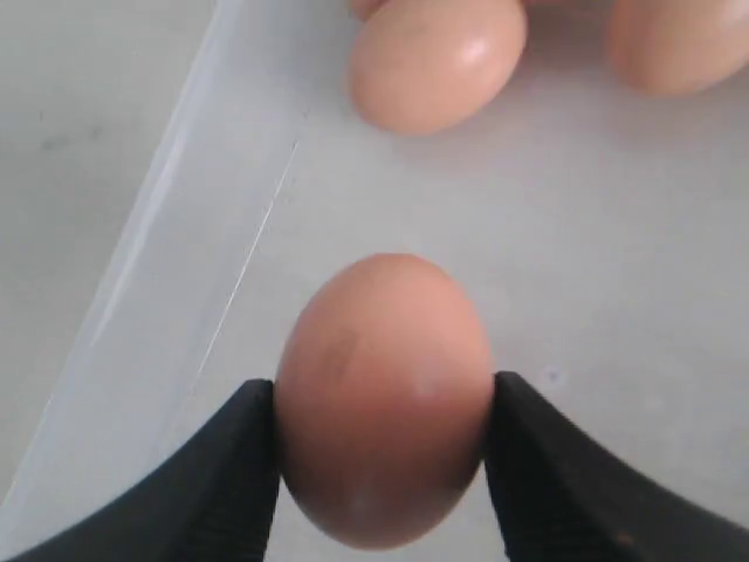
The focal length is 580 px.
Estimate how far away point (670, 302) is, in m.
0.181
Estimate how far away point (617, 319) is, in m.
0.186
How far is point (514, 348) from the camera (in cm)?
19.5
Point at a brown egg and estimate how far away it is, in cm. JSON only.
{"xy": [386, 381], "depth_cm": 9.2}
